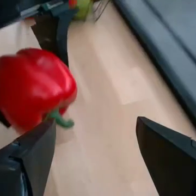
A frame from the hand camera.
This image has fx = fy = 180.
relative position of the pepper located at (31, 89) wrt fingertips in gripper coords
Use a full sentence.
Measured from the fingertips in the gripper frame, the pepper located at (31, 89) lies 0.045 m to the left, 0.014 m up and 0.035 m forward.
